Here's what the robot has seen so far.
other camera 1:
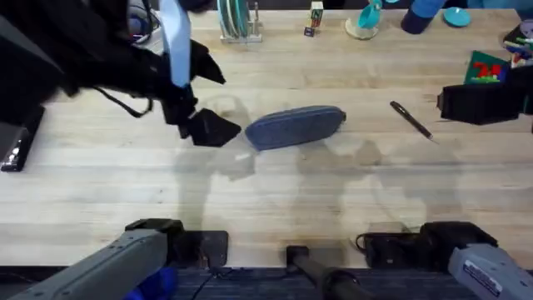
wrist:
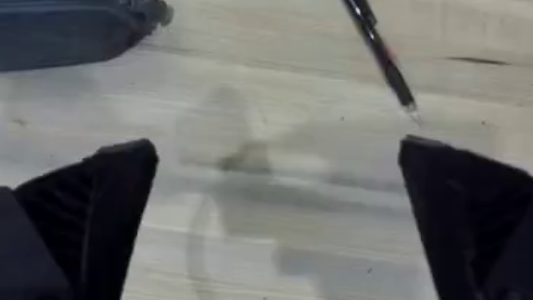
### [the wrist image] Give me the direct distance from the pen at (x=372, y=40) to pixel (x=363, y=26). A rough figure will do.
15 millimetres

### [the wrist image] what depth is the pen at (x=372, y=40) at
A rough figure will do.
Approximately 448 millimetres.

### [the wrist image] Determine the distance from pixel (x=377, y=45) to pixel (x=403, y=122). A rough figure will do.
It's about 69 millimetres.

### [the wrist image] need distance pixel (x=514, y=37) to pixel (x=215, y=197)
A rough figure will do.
That's roughly 288 millimetres.

